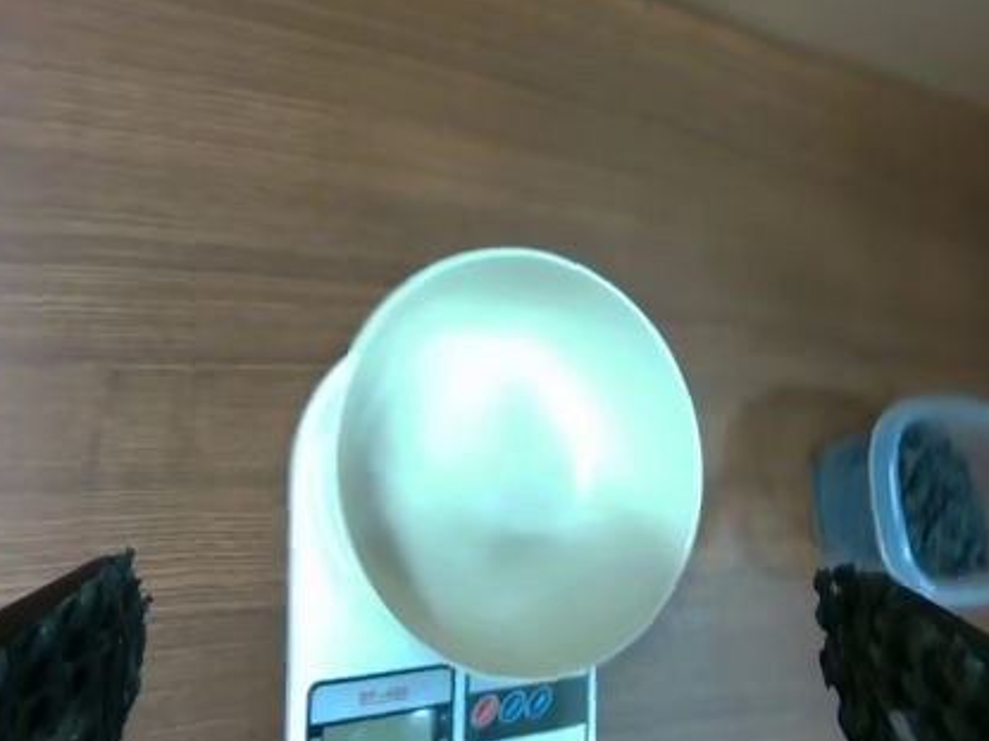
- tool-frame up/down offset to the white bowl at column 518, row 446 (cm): down by 14
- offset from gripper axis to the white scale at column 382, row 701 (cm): left by 5 / down by 22
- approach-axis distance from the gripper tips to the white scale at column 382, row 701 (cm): 16
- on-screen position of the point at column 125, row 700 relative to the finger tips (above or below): below
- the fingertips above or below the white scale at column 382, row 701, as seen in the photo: above
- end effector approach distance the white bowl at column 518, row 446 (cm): 24
